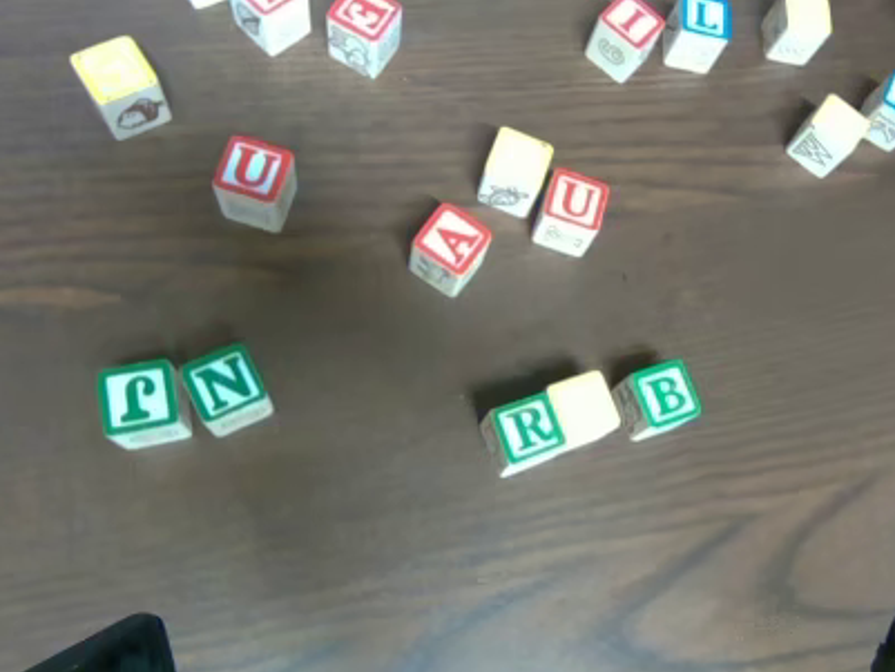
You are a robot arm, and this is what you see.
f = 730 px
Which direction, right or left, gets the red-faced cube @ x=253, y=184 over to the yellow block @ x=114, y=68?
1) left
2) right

1

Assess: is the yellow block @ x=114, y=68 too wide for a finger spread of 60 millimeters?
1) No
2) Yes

1

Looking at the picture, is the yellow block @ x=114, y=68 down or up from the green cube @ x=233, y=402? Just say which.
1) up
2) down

1

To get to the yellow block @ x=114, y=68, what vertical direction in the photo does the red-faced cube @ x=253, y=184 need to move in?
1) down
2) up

2

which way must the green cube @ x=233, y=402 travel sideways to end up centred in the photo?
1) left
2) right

2

